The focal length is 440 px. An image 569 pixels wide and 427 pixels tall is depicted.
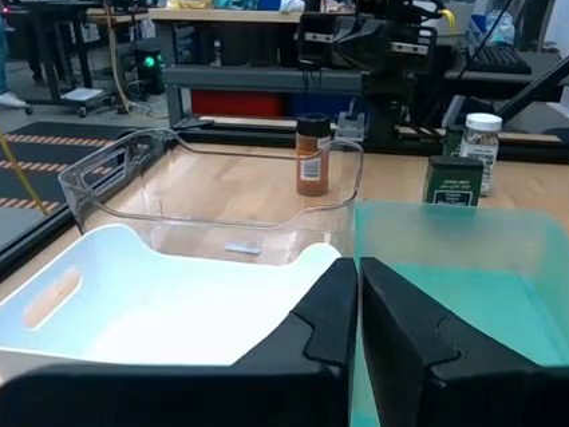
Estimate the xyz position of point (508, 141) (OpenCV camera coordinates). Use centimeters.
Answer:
(40.1, -12.9, 74.7)

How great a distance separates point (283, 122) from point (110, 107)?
4031mm

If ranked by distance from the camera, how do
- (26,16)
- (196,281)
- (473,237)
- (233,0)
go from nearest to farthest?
1. (196,281)
2. (473,237)
3. (233,0)
4. (26,16)

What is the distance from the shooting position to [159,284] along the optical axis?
367 millimetres

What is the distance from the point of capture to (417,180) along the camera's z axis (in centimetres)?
63.9

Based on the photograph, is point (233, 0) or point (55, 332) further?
point (233, 0)

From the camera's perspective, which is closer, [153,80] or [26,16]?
[26,16]

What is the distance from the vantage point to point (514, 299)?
38.4 centimetres

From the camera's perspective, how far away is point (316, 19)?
0.59m

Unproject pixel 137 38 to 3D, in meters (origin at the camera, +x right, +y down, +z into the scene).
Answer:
(-1.678, -2.012, 5.048)

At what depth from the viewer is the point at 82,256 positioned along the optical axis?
1.099 feet

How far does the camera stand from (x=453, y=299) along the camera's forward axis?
1.269 feet

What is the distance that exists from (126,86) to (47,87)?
2.558 feet

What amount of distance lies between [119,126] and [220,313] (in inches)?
151.83

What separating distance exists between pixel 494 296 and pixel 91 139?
3640 millimetres

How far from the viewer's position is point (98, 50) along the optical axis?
5.02m

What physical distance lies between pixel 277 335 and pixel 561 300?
0.37 meters

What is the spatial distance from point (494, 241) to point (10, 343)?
398 mm

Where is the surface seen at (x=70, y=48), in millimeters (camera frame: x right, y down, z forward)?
(-2172, -1679, 4523)

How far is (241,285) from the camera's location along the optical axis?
0.35 metres

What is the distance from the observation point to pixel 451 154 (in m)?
0.61

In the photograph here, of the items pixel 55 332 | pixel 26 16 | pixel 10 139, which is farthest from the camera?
pixel 26 16

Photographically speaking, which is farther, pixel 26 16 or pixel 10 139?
pixel 26 16
